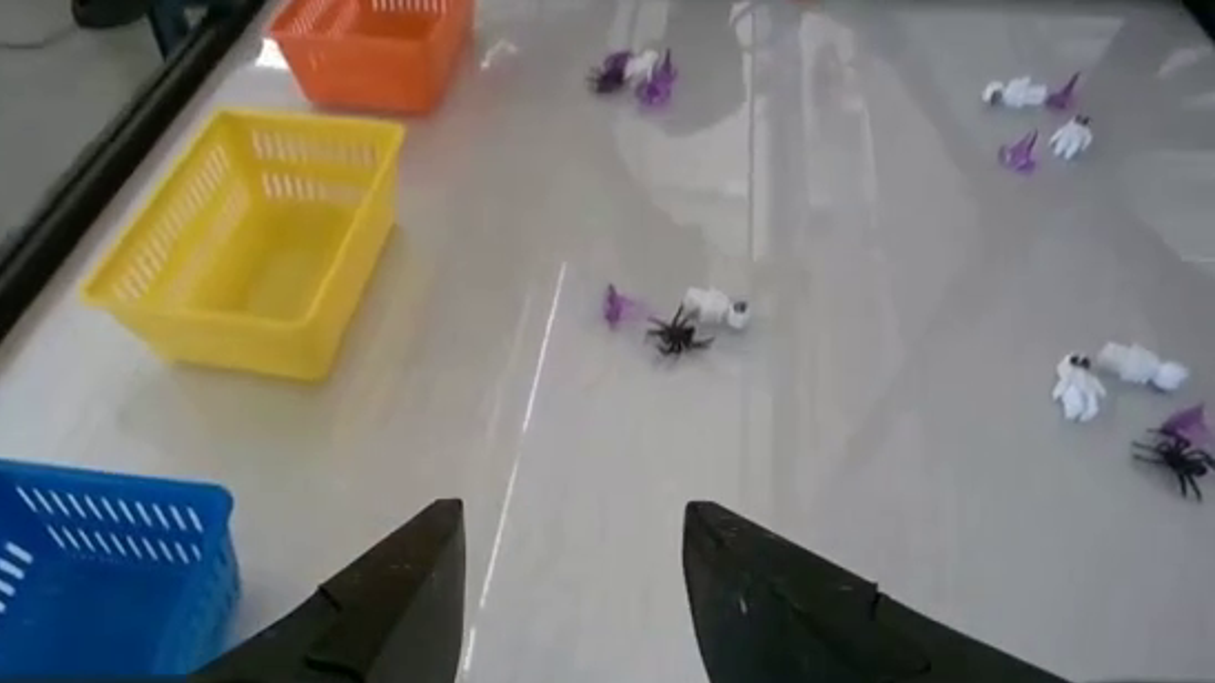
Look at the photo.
What's the grasp width for the yellow basket near (x=231, y=276)?
My estimate is 11.7 cm.
Tell me the distance from the camera to the blue basket near (x=58, y=575).
The camera is 30.1 cm from the blue basket near (x=58, y=575).
Of the yellow basket near (x=231, y=276) and the black spider near (x=1173, y=453), which has the smaller depth?
The black spider is in front.
